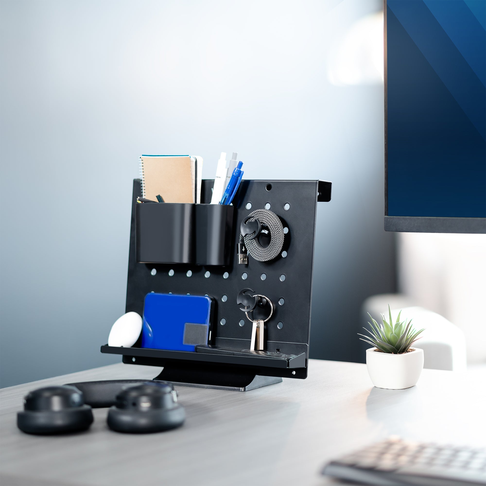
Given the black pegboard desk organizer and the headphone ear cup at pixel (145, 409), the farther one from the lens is the black pegboard desk organizer.
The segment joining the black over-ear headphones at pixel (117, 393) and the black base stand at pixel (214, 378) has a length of 0.23 m.
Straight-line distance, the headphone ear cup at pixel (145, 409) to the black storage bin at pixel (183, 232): 0.34 m.
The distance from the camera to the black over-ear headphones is 0.95 m.
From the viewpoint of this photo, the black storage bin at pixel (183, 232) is 1.21 m away.
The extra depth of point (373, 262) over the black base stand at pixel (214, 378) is 0.27 m.
